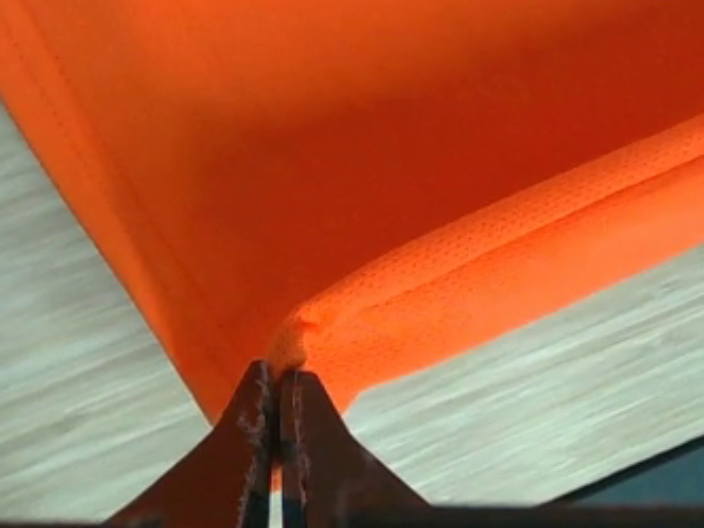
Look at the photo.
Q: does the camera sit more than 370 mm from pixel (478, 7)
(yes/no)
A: no
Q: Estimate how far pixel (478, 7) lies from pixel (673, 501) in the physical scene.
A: About 223 mm.
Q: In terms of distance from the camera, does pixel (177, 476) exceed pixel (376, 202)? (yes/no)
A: no
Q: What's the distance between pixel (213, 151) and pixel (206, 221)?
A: Around 19 mm.
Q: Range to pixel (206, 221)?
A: Somewhere near 220 mm.
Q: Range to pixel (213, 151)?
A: I'd estimate 217 mm.
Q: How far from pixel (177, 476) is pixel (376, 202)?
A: My estimate is 145 mm.
